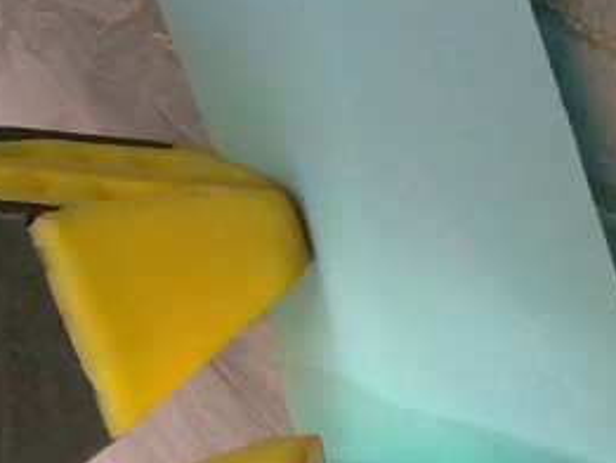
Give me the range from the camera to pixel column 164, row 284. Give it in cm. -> 14.5 cm
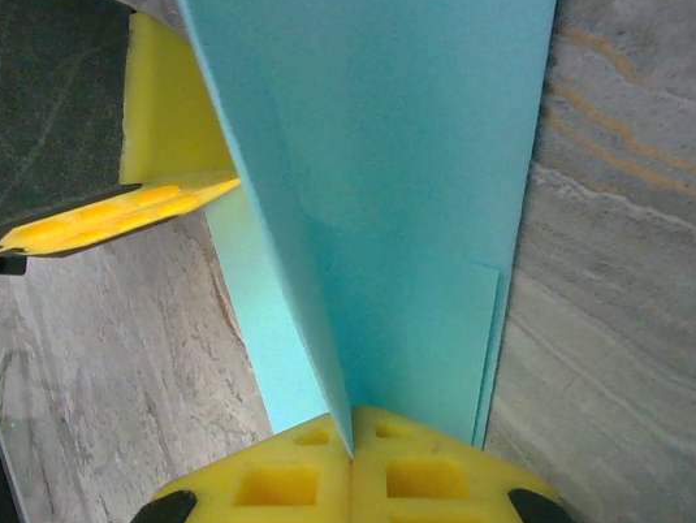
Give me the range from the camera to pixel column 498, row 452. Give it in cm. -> 8.2 cm
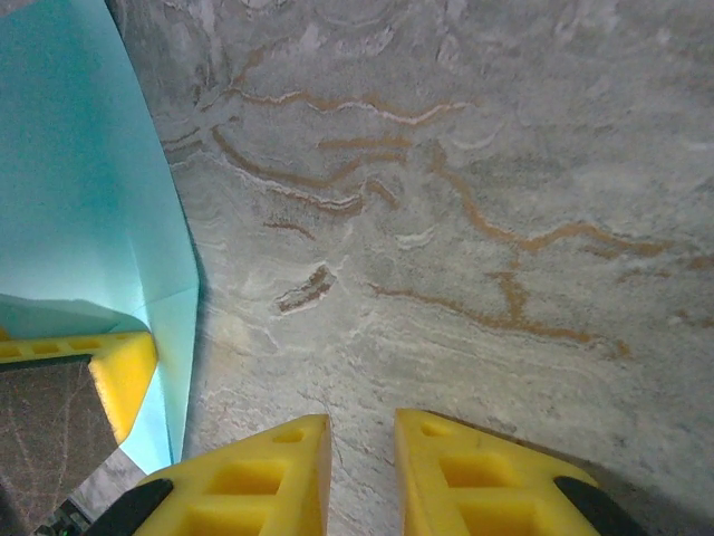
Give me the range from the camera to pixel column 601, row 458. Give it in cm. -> 7.1 cm
